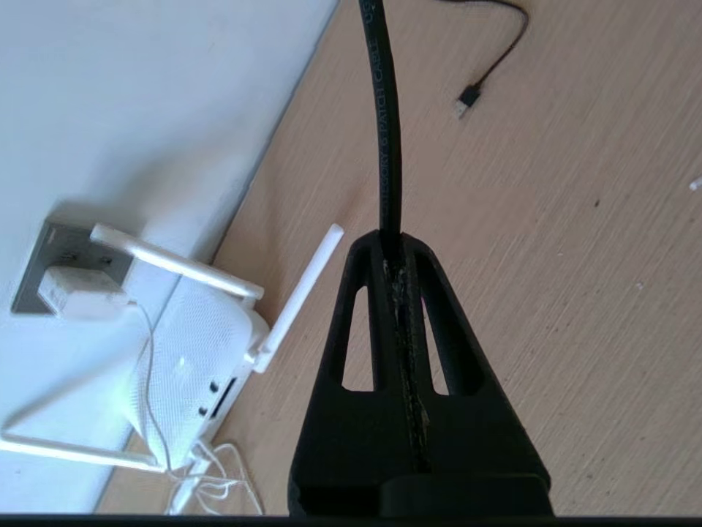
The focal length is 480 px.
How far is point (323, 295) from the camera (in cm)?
45.5
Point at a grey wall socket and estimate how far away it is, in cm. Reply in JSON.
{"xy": [36, 271], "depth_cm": 39.1}
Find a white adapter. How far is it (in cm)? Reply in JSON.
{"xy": [74, 293], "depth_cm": 38.6}
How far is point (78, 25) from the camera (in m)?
0.34
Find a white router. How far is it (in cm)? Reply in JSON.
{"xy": [187, 366], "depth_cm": 48.2}
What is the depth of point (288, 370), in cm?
46.5
